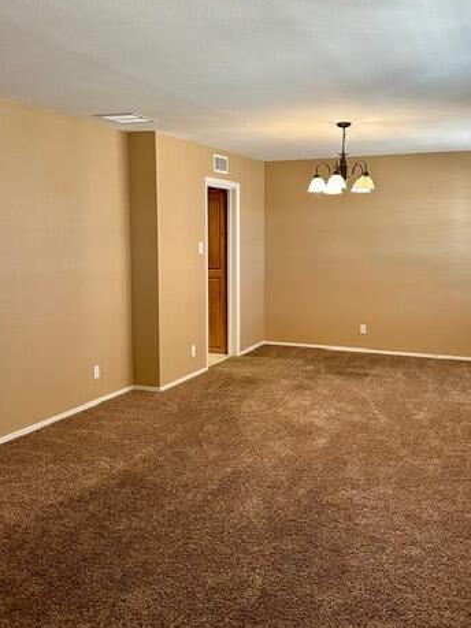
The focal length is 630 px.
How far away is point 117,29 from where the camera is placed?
2.79 metres

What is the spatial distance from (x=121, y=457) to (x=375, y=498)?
5.65 feet

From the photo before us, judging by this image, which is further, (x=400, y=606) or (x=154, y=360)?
(x=154, y=360)

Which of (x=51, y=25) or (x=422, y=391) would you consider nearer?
(x=51, y=25)

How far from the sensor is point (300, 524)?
3.32 m

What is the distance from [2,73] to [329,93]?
200cm

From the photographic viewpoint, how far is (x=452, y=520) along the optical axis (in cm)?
335

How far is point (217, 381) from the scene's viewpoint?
6.40 m

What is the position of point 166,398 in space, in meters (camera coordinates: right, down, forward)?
(-0.62, 0.76, 5.71)

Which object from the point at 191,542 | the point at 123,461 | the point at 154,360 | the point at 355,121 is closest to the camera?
the point at 191,542

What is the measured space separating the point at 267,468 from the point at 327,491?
1.65ft

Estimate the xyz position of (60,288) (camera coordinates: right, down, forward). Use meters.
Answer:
(-1.39, -0.21, 5.06)

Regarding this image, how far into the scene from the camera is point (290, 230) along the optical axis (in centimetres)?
806

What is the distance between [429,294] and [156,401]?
3.60 m

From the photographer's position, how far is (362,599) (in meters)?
2.65

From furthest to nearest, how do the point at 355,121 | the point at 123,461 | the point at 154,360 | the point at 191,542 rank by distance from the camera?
the point at 154,360
the point at 355,121
the point at 123,461
the point at 191,542

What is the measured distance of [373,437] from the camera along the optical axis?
15.4 feet

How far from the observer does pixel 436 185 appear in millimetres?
7177

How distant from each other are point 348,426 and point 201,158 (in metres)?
3.21

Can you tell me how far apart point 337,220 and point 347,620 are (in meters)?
5.84

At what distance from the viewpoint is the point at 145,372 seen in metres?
5.98

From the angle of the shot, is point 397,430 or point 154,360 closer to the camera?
point 397,430

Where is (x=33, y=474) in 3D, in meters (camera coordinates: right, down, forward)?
(-1.27, 1.01, 4.04)
